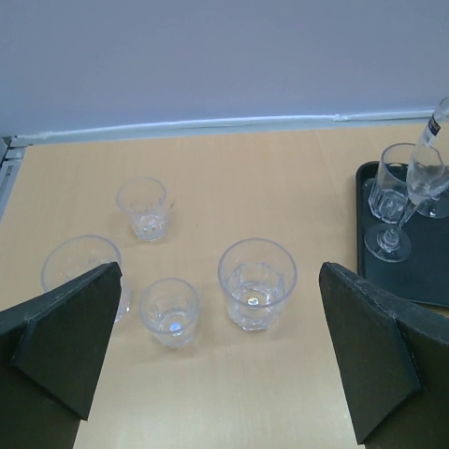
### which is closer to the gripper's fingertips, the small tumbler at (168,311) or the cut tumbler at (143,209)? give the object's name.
small tumbler

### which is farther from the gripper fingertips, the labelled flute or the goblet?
goblet

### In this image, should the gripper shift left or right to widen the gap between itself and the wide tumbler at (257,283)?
left

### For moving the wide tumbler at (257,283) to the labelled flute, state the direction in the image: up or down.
up

